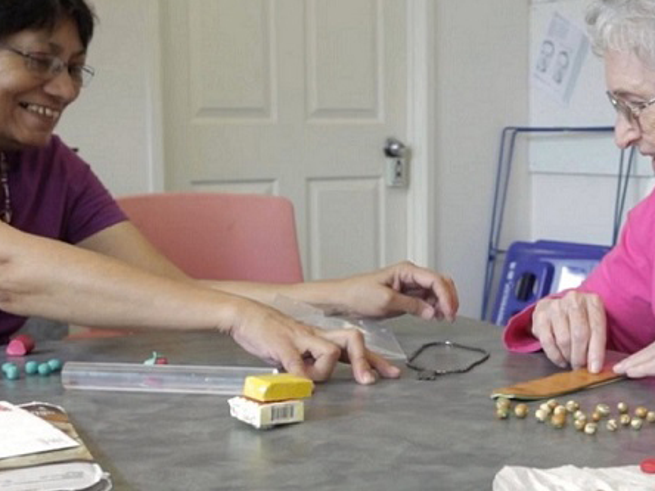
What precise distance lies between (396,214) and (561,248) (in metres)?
0.63

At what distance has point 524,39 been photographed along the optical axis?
14.0 feet

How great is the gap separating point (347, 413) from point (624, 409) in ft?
0.98

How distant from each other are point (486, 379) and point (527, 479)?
0.47 metres

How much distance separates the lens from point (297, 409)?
1.16m

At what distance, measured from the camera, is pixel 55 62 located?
6.01 ft

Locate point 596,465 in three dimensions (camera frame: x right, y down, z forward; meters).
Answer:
(0.24, 0.20, 0.98)

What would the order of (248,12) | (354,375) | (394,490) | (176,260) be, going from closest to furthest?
(394,490)
(354,375)
(176,260)
(248,12)

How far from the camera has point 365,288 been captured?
1753mm

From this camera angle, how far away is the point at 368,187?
4014mm

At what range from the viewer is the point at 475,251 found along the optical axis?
4247 mm

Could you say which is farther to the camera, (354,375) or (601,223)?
(601,223)

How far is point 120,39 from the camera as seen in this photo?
334 cm

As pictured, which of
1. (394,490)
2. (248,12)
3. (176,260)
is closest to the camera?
(394,490)

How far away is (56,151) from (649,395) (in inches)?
47.8

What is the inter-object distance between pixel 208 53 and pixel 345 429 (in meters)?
2.68

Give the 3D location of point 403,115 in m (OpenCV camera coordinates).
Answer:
(0.28, -0.49, 4.08)

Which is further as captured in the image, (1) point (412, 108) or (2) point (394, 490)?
(1) point (412, 108)

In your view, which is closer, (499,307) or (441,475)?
(441,475)

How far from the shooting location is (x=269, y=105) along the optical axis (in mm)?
3787

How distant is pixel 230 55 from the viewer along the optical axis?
3683 mm

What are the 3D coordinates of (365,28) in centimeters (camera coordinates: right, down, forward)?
(14, -78, 395)

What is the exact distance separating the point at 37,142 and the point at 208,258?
531mm
